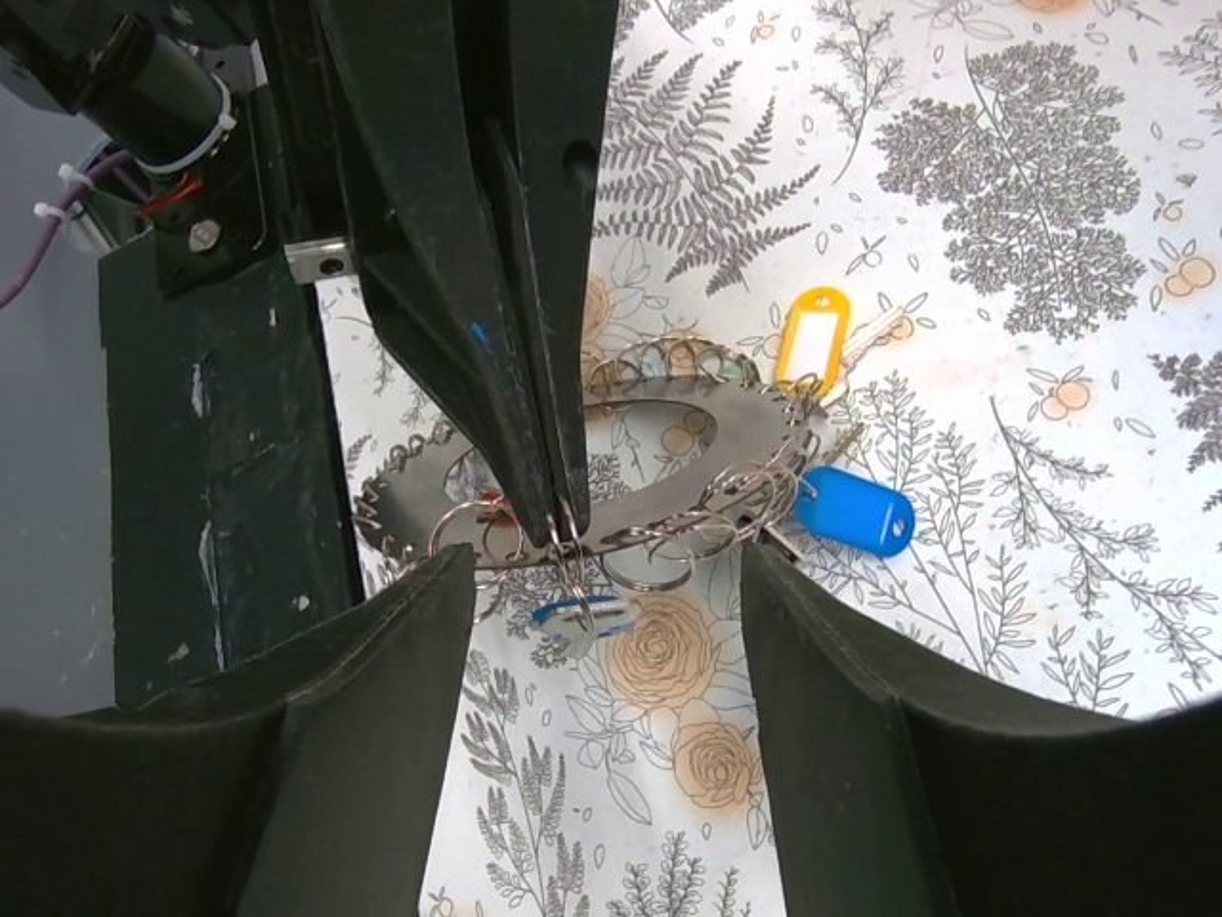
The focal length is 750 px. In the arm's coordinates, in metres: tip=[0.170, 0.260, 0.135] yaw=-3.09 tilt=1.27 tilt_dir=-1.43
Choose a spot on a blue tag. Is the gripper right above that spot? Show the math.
Blue tag: pixel (850, 511)
Where the gripper would land: (706, 649)
Error right in the image ≈ 0.051 m
Error up in the image ≈ 0.038 m
Image right, in the arm's axes = (cos(yaw), sin(yaw)) = (cos(-3.09), sin(-3.09)) = (-0.999, -0.052)
Image up, in the arm's axes = (-sin(yaw), cos(yaw)) = (0.052, -0.999)
Move = error right · image right + error up · image up = 0.051 · (-0.999, -0.052) + 0.038 · (0.052, -0.999) = (-0.049, -0.041) m
Target = tip + move = (0.170, 0.260) + (-0.049, -0.041) = (0.121, 0.219) m
Distance to move = √((-0.049)² + (-0.041)²) = 0.064 m
Lined up (within 0.02 m)? 0.064 ≥ 0.02, so no
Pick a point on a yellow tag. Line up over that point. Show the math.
Yellow tag: pixel (816, 325)
Where the gripper would land: (706, 649)
Error right in the image ≈ 0.047 m
Error up in the image ≈ 0.118 m
Image right, in the arm's axes = (cos(yaw), sin(yaw)) = (cos(-3.09), sin(-3.09)) = (-0.999, -0.052)
Image up, in the arm's axes = (-sin(yaw), cos(yaw)) = (0.052, -0.999)
Move = error right · image right + error up · image up = 0.047 · (-0.999, -0.052) + 0.118 · (0.052, -0.999) = (-0.041, -0.120) m
Target = tip + move = (0.170, 0.260) + (-0.041, -0.120) = (0.129, 0.140) m
Distance to move = √((-0.041)² + (-0.120)²) = 0.127 m
Lined up before moving (within 0.02 m)? 0.127 ≥ 0.02, so no
